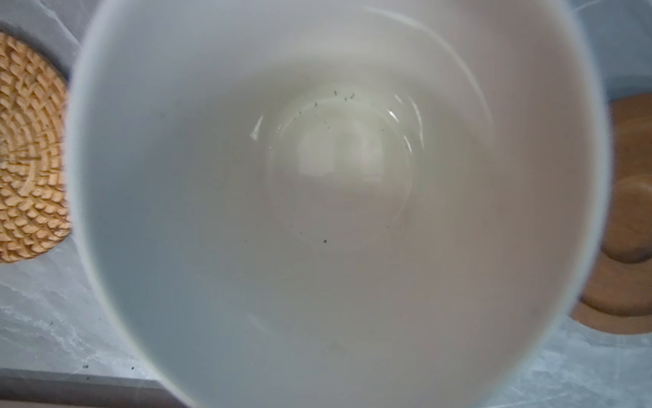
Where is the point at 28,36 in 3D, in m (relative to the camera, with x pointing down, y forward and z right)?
(-0.076, 0.130, -0.144)

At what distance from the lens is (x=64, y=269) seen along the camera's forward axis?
14.5 centimetres

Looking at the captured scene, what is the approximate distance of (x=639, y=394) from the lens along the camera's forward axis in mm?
141

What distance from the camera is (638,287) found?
4.93 inches

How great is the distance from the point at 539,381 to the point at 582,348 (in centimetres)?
2.9

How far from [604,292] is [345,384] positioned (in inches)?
5.85

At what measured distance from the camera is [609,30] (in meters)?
0.118

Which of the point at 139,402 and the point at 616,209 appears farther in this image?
the point at 139,402

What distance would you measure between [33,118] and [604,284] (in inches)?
11.50

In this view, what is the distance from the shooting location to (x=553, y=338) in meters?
0.139

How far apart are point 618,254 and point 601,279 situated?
0.049 feet

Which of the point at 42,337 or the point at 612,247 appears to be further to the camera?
the point at 42,337

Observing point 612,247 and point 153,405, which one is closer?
point 612,247

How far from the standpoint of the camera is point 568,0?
0.386 ft

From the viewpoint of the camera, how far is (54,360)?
5.99 inches

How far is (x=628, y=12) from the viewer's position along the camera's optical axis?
11.7cm

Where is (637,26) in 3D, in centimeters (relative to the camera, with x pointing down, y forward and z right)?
(-7.8, 11.7, 14.8)

